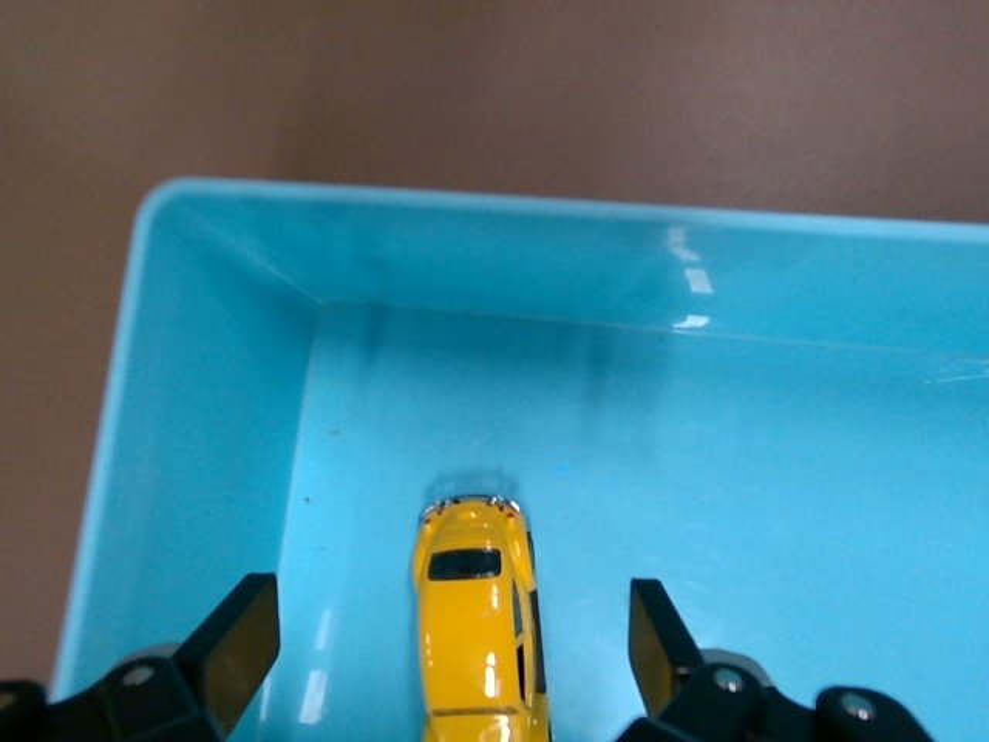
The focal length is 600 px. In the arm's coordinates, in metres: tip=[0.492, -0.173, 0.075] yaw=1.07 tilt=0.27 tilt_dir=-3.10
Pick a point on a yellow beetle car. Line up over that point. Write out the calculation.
Yellow beetle car: at (476, 619)
Going straight down, the gripper lands at: (487, 555)
Offset right in the image ≈ -0.003 m
Offset up in the image ≈ -0.021 m
Image right, in the arm's axes = (cos(yaw), sin(yaw)) = (cos(1.07), sin(1.07)) = (0.480, 0.877)
Image up, in the arm's axes = (-sin(yaw), cos(yaw)) = (-0.877, 0.480)
Move = offset right * image right + offset up * image up = -0.003 * (0.480, 0.877) + (-0.021) * (-0.877, 0.480) = (0.017, -0.013) m
New position = tip + move = (0.492, -0.173) + (0.017, -0.013) = (0.509, -0.186) m
Length of the move = sqrt(0.017^2 + (-0.013)^2) = 0.021 m
Lined up already (within 0.02 m)? 0.021 >= 0.02, so no
